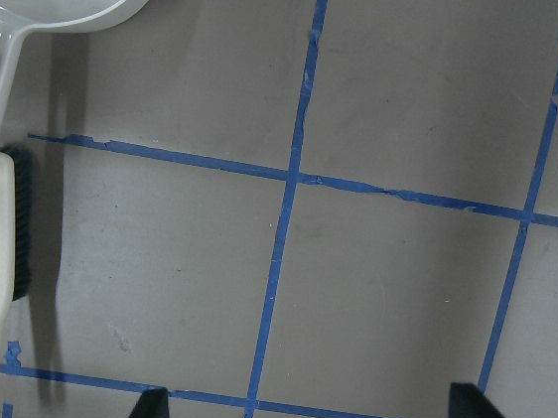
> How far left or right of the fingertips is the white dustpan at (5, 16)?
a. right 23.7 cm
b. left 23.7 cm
b
